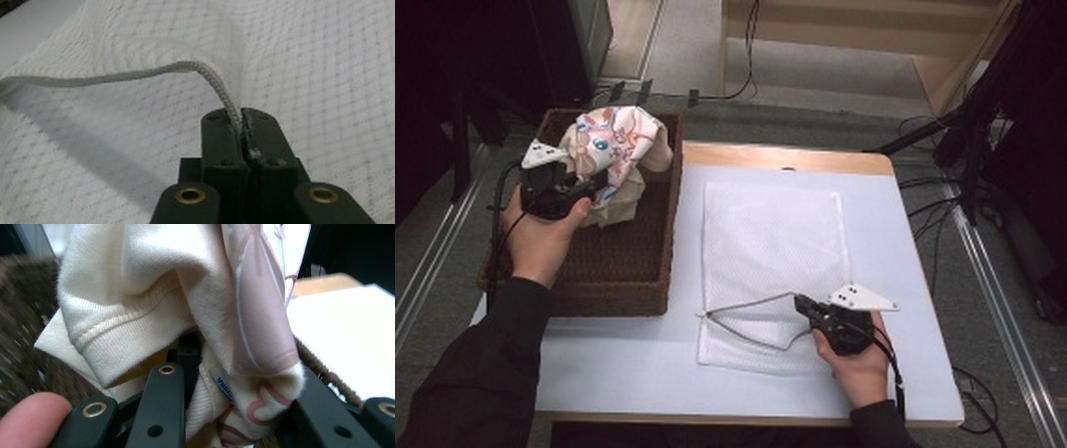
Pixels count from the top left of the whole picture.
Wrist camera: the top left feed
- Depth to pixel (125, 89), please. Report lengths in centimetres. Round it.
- 18 centimetres
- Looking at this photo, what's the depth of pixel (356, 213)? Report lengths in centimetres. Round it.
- 6 centimetres
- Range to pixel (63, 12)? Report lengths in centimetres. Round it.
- 25 centimetres
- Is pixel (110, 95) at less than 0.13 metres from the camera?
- No
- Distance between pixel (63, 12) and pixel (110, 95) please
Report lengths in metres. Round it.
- 0.10 metres
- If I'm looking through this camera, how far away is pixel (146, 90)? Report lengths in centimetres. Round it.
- 18 centimetres
